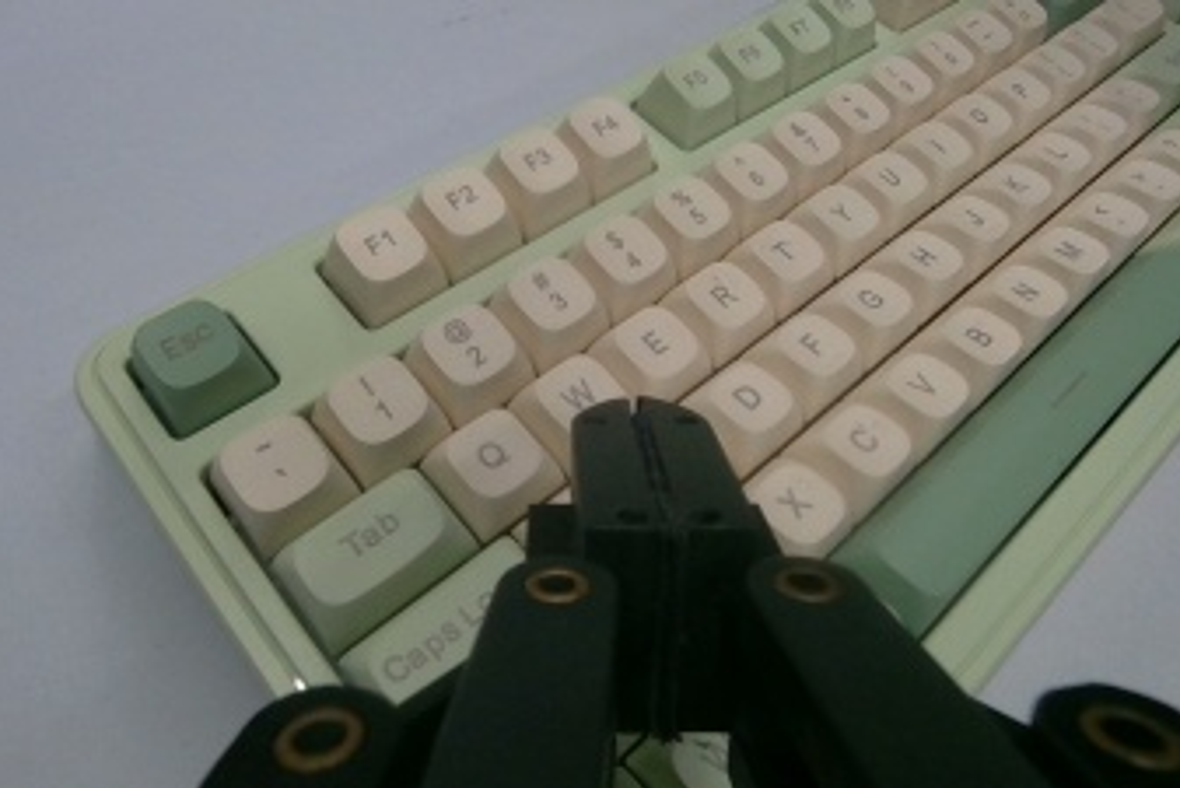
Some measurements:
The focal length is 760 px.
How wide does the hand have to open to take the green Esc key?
around 19 mm
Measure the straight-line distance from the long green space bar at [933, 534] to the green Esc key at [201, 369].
around 123 mm
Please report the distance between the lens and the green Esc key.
around 124 mm
